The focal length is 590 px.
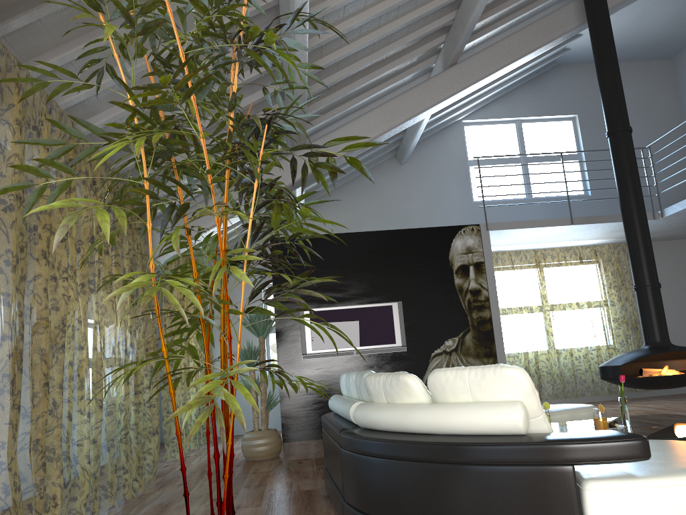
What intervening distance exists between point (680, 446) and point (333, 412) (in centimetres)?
240

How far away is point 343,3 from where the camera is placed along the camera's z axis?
15.2 ft

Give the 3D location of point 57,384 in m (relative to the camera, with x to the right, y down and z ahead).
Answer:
(-4.81, 2.14, 10.02)

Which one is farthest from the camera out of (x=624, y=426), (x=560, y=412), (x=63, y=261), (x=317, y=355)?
(x=63, y=261)

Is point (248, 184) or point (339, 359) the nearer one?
point (248, 184)

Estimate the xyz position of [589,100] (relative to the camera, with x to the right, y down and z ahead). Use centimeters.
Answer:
(431, -275, 1040)

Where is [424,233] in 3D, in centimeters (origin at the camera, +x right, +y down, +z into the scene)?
(109, -33, 798)

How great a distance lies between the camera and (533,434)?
223 centimetres

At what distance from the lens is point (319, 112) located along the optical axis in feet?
21.6

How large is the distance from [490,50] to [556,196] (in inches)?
161

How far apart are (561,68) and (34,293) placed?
9812mm

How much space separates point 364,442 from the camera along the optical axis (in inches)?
106

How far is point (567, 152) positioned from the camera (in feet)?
27.3

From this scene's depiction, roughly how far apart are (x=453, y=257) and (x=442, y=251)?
6.3 inches

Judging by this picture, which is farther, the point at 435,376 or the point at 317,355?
the point at 317,355

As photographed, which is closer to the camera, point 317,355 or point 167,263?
point 167,263

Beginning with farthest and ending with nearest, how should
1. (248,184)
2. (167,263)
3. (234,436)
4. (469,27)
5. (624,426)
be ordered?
(234,436), (469,27), (624,426), (167,263), (248,184)

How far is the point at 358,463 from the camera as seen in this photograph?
2737 mm

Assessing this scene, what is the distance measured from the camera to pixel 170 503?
415 centimetres

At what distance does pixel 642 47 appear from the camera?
33.3ft

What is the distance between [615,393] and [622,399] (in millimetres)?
11641

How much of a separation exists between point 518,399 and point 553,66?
9.47 m

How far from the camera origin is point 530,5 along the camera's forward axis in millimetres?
7151
